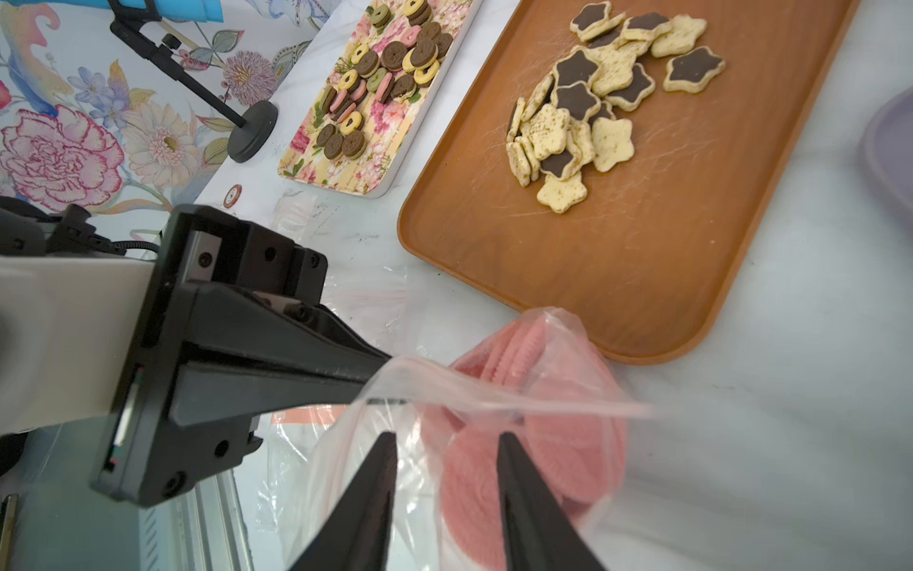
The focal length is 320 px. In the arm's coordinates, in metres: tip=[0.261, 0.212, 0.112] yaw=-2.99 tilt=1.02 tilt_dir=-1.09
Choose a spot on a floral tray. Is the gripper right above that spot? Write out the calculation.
Floral tray: pixel (366, 175)
Where the gripper would land: (534, 453)
Gap right in the image ≈ -0.149 m
Gap up in the image ≈ 0.245 m
Image right, in the arm's axes = (cos(yaw), sin(yaw)) = (cos(-2.99), sin(-2.99)) = (-0.989, -0.151)
Image up, in the arm's axes = (-sin(yaw), cos(yaw)) = (0.151, -0.989)
Move = gap right × image right + gap up × image up = -0.149 × (-0.989, -0.151) + 0.245 × (0.151, -0.989) = (0.184, -0.220) m
Target = tip + move = (0.261, 0.212) + (0.184, -0.220) = (0.445, -0.008) m
Length of the move = √(0.184² + (-0.220)²) = 0.287 m
Lined up (within 0.02 m)? 0.287 ≥ 0.02, so no
